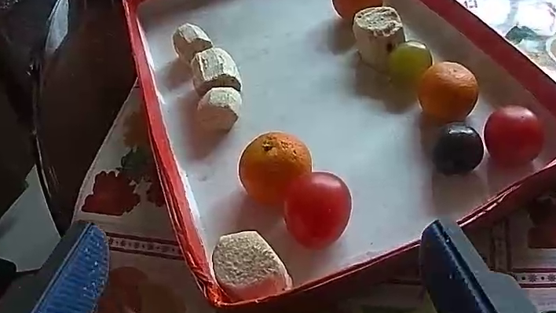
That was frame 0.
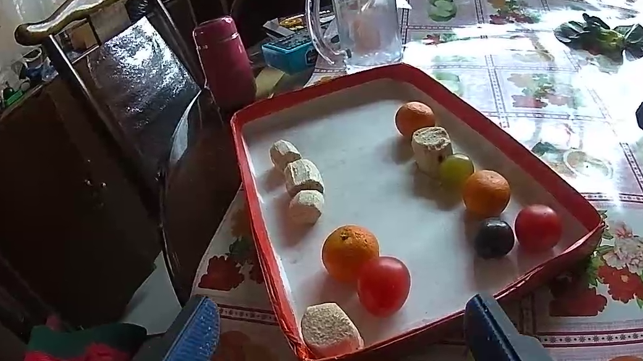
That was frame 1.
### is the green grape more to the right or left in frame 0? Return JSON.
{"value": "right"}

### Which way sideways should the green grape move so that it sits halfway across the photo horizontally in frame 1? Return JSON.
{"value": "left"}

